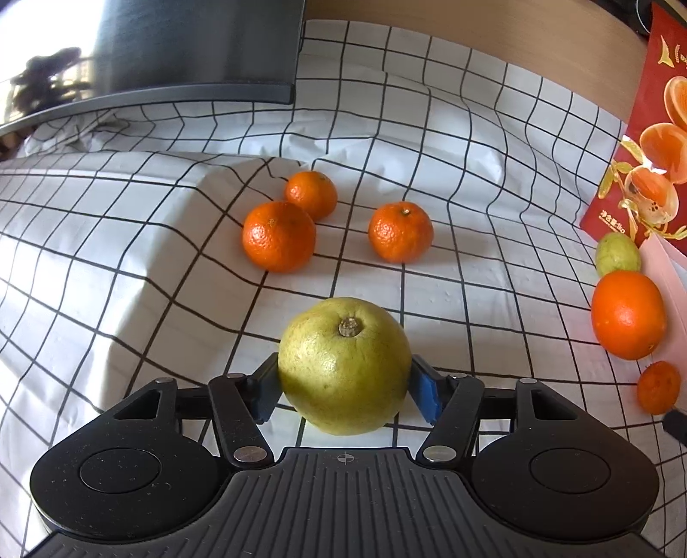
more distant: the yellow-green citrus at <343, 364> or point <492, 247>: Point <492, 247>
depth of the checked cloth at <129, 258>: 16.2 cm
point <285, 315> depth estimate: 19.4 cm
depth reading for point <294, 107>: 30.2 cm
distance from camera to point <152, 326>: 15.3 cm
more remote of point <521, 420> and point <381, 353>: Point <381, 353>
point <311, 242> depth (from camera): 20.7 cm
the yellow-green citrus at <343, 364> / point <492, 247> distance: 22.2 cm
